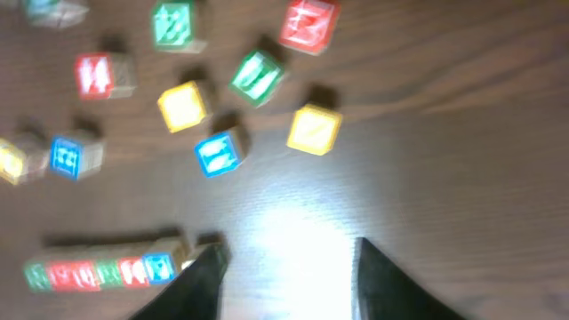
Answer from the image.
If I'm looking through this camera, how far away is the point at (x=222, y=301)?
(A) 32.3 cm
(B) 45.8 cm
(A)
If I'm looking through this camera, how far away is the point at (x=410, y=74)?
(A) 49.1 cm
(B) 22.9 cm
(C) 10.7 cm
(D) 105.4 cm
(B)
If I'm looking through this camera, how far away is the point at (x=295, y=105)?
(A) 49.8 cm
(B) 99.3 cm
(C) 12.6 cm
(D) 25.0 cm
(D)
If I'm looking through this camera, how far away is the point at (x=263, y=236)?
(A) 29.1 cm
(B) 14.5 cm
(A)
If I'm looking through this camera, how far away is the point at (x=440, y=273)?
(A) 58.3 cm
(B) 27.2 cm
(B)
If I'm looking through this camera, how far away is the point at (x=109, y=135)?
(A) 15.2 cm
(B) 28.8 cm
(B)
